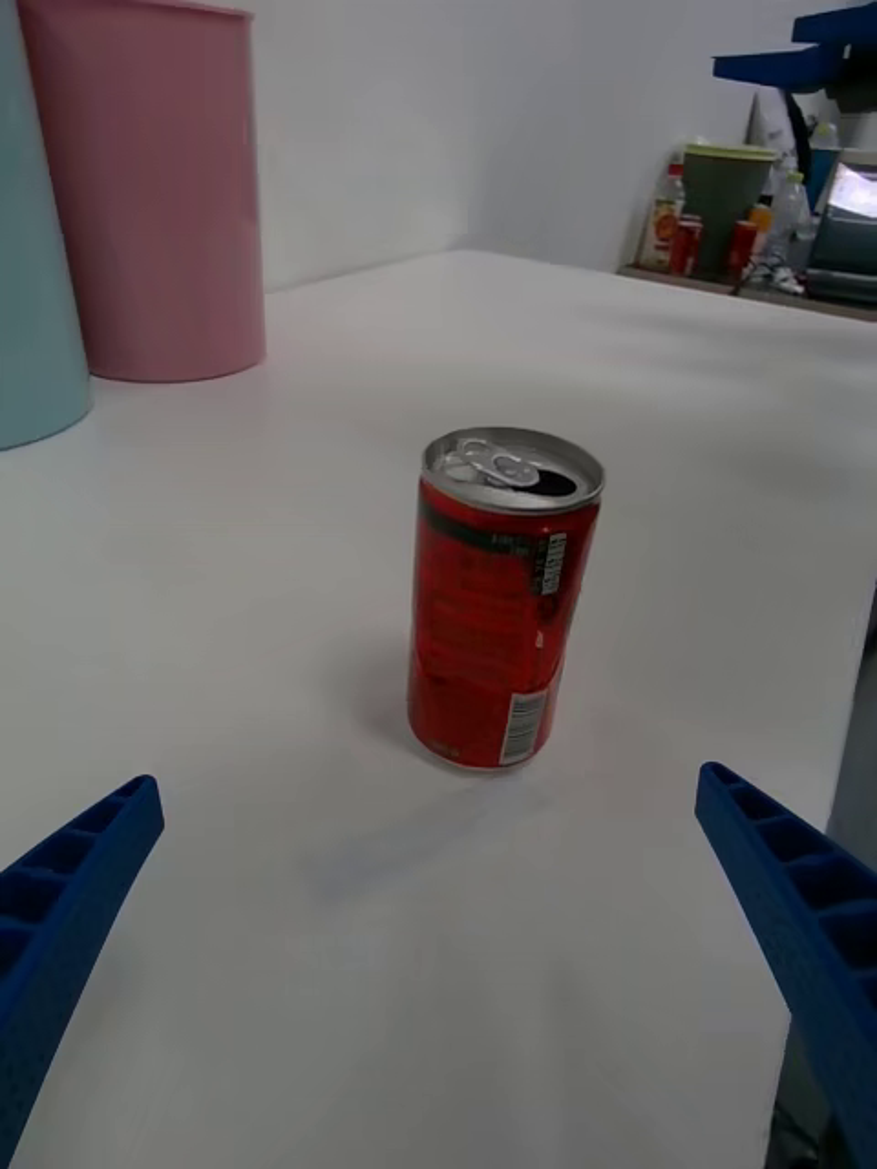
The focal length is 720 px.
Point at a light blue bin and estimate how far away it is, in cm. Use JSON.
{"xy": [44, 375], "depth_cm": 42.6}
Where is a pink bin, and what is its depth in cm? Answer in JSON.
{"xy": [150, 143], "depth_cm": 44.0}
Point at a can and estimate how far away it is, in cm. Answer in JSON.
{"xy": [503, 541], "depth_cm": 19.0}
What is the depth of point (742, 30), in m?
1.665
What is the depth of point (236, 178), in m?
0.487
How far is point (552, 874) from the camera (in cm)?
21.0
